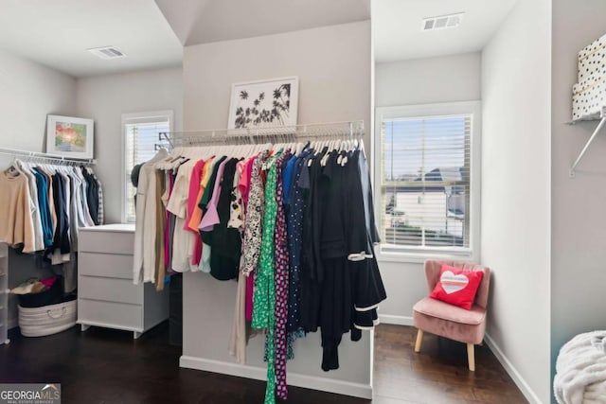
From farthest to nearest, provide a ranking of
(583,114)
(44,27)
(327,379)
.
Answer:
(44,27) → (327,379) → (583,114)

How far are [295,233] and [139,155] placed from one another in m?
2.84

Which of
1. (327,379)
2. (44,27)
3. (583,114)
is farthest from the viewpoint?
(44,27)

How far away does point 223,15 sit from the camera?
6.97 feet

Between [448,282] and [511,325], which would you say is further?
[448,282]

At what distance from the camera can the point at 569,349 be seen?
1.49 m

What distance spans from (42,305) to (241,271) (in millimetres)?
2489

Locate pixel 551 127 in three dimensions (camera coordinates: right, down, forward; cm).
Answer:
(143, -43, 169)

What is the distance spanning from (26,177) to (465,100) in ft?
13.9

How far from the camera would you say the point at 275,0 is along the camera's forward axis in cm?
199

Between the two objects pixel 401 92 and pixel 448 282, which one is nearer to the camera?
pixel 448 282

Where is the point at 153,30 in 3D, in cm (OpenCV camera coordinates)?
(-134, -154, 264)

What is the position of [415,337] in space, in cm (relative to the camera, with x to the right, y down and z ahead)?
(108, 131, 284)

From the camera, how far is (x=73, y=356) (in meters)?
2.48

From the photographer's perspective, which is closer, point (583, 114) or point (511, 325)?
point (583, 114)

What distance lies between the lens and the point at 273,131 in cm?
209

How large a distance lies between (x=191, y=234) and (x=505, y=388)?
2.42m

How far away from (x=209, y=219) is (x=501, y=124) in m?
2.37

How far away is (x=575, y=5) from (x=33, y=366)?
4390mm

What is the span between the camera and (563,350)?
5.03 ft

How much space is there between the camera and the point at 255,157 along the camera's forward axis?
1803 mm

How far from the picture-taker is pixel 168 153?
2.26 metres

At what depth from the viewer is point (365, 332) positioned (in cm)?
199
